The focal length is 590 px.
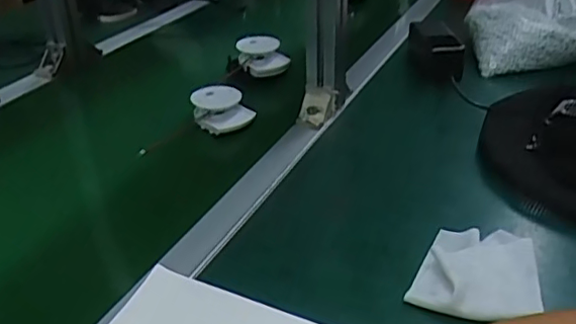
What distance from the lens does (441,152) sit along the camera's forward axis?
695 mm

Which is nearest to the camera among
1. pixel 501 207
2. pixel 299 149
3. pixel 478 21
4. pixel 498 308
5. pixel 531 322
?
pixel 531 322

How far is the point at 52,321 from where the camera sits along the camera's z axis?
110.5cm

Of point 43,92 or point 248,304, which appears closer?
point 248,304

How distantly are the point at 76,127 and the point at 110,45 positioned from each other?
33.2cm

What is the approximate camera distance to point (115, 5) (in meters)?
1.219

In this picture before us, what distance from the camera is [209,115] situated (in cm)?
74.7

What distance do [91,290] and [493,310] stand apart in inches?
33.14

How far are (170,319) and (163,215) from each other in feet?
1.673

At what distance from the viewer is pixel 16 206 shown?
105.8 centimetres

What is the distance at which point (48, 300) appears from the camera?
1.097 metres

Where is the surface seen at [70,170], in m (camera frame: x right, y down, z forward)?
(-0.382, 0.015, 1.042)

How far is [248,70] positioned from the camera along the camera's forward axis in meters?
0.873

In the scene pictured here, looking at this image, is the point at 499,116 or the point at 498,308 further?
the point at 499,116

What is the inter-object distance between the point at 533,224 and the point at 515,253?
70mm

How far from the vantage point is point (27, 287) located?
1.091m

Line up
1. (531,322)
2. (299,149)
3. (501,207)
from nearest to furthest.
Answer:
(531,322) → (501,207) → (299,149)

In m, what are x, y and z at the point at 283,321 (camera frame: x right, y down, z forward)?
(-0.004, 0.127, 0.472)

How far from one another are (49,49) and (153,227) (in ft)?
1.102

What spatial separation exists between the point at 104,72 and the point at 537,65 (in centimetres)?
70.6

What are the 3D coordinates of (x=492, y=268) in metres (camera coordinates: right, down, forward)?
(0.172, 0.089, 0.498)

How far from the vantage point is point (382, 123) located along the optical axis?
72.6cm

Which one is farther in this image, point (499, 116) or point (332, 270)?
point (499, 116)
